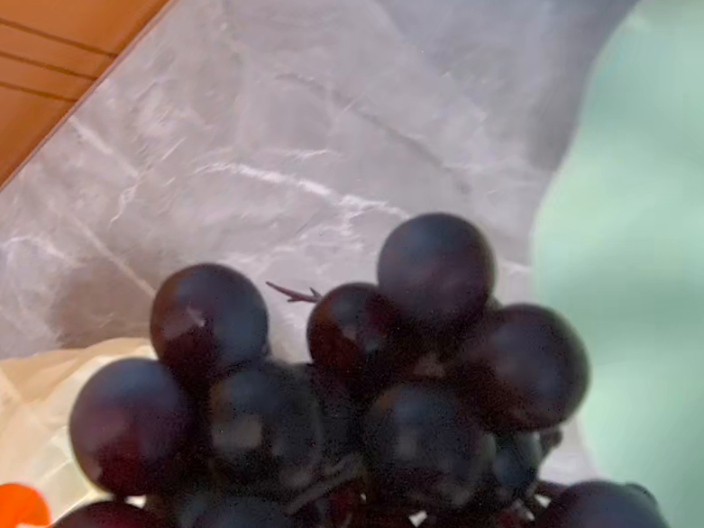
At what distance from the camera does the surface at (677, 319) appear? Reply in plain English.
That's 10.1 inches.
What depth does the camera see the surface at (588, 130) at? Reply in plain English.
The depth is 9.3 inches.
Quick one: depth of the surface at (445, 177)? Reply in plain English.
That's 13.1 inches.
